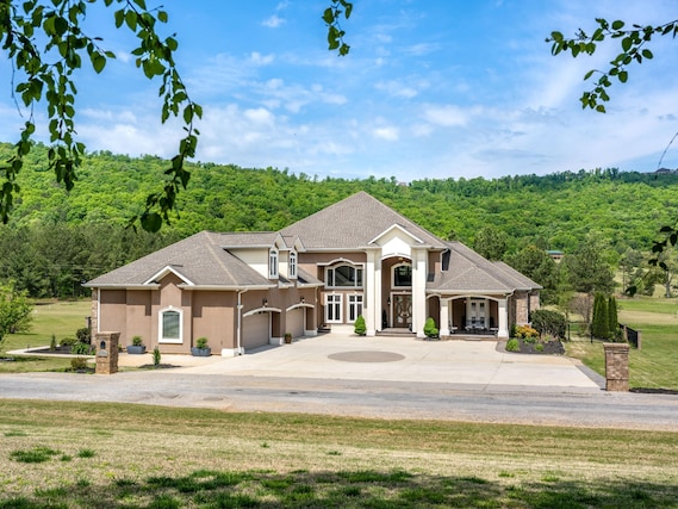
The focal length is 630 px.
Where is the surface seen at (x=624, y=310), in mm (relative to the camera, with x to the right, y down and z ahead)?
(31410, 6157, 69707)

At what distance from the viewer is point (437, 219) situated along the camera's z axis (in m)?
74.4

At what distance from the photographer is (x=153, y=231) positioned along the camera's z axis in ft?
11.9

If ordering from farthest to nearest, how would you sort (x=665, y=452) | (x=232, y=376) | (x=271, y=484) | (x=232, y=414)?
(x=232, y=376), (x=232, y=414), (x=665, y=452), (x=271, y=484)

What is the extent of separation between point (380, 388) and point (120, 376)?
30.8ft

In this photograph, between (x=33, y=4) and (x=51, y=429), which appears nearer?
(x=33, y=4)

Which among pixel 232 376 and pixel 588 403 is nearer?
pixel 588 403

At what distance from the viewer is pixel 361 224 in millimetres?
43446

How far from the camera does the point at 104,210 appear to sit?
244ft

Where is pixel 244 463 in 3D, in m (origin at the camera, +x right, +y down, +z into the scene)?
(-1.33, 2.93, 8.82)

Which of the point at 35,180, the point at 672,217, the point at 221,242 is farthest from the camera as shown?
the point at 35,180

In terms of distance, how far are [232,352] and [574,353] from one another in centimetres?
1705

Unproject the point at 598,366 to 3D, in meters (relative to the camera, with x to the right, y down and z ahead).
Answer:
(11.00, 4.75, 26.85)

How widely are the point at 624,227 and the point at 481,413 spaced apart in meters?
66.0

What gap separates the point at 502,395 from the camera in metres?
19.2

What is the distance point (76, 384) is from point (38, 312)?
158ft

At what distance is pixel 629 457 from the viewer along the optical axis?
1142 cm

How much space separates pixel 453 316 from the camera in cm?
4144

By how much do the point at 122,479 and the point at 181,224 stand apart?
6708 cm

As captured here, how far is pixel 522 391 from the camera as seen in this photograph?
19885mm

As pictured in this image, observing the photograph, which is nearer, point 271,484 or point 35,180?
point 271,484

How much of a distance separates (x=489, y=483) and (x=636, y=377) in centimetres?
1868

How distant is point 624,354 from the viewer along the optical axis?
770 inches
